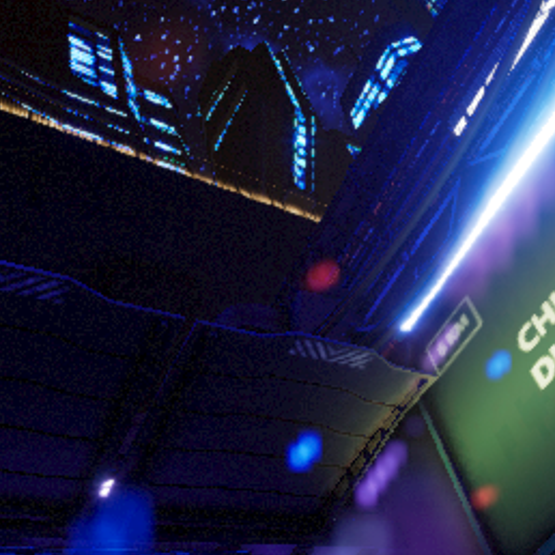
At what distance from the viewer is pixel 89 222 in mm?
73874

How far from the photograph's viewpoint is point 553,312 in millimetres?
10890

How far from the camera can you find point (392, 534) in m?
13.7

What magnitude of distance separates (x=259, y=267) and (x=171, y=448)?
70.2m

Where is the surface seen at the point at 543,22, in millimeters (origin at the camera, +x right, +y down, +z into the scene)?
(13553, -12648, 35476)

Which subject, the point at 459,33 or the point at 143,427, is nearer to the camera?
the point at 143,427

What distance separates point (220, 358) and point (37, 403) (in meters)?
2.44

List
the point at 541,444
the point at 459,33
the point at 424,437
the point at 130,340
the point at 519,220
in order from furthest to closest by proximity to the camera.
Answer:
1. the point at 459,33
2. the point at 424,437
3. the point at 519,220
4. the point at 541,444
5. the point at 130,340

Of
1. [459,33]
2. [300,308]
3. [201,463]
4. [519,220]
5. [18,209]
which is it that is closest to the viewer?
[201,463]

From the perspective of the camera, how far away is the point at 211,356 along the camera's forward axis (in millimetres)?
9833

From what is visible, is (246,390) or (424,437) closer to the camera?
(246,390)

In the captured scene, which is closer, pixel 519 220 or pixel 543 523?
pixel 543 523

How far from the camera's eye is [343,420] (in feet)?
37.2

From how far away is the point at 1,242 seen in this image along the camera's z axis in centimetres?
7299

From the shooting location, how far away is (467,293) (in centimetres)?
1302

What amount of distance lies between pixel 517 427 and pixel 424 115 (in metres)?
35.3

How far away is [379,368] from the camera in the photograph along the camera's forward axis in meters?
10.6

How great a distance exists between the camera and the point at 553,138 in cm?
1280

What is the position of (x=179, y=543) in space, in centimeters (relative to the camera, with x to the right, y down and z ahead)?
(-162, 452, 1159)

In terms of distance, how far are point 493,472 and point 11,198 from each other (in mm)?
66558

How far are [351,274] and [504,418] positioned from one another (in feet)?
121

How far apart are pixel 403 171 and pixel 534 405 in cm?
3439

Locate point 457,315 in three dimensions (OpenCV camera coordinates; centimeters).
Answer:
(353, 74, 1314)
